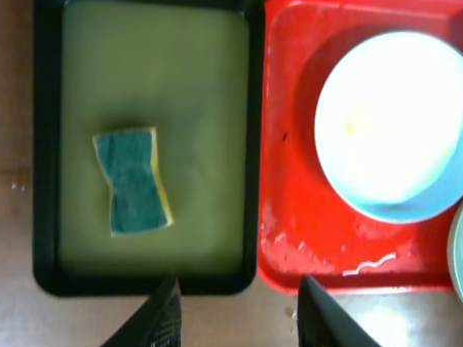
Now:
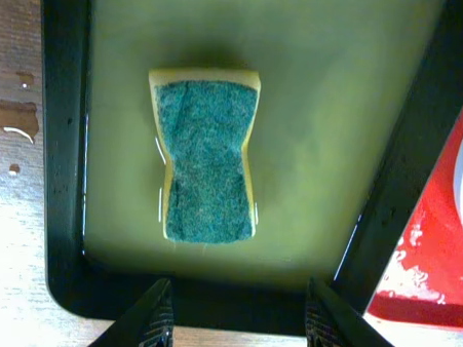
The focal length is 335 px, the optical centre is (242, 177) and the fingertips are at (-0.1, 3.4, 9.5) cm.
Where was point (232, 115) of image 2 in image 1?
[139, 147]
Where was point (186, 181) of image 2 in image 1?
[119, 192]
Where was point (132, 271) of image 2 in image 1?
[93, 273]
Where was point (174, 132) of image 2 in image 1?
[108, 163]
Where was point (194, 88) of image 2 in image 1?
[115, 136]
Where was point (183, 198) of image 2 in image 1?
[118, 204]
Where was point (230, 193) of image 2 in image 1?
[147, 196]
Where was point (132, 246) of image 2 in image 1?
[92, 254]
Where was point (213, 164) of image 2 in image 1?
[133, 178]
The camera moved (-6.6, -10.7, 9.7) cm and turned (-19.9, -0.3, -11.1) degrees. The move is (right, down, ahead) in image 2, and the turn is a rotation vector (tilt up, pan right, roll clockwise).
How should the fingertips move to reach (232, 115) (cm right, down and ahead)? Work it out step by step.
Match in image 1: (139, 147)
Lens distortion: small
Without the rotation = (139, 147) rotated by (19.9, 0.3, 11.1) degrees = (150, -1)
Parallax in y = -1 - 115 = -116 px
Pixels from centre = -1 - 177 = -178 px
Depth = (focal length * move down - pixels from centre * move ahead) / parallax = (335 * (-10.7) - (-178) * 9.7) / (-116) = (-3584.5 - (-1726.6)) / (-116) = -1857.9 / (-116) = 16.0 cm
Right of the camera = (x - centre x) * depth / focal length = (232 - 242) * 16.0 / 335 = -0.5 cm
Down from the camera = (y - centre y) * depth / focal length = (115 - 177) * 16.0 / 335 = -3.0 cm
Offset = (right, down, depth) - fingertips = (-0.5, -3.0, 16.0) - (-0.1, 3.4, 9.5) = (-0.4, -6.4, 6.5) cm
Is that point where the fingertips would close? no
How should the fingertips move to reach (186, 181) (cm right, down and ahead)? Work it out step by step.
Match in image 1: (119, 192)
Lens distortion: small
Without the rotation = (119, 192) rotated by (19.9, 0.3, 11.1) degrees = (125, 47)
Parallax in y = 47 - 181 = -134 px
Pixels from centre = 47 - 177 = -130 px
Depth = (focal length * move down - pixels from centre * move ahead) / parallax = (335 * (-10.7) - (-130) * 9.7) / (-134) = (-3584.5 - (-1261)) / (-134) = -2323.5 / (-134) = 17.3 cm
Right of the camera = (x - centre x) * depth / focal length = (186 - 242) * 17.3 / 335 = -2.9 cm
Down from the camera = (y - centre y) * depth / focal length = (181 - 177) * 17.3 / 335 = 0.2 cm
Offset = (right, down, depth) - fingertips = (-2.9, 0.2, 17.3) - (-0.1, 3.4, 9.5) = (-2.8, -3.2, 7.8) cm
Is that point where the fingertips would close? no
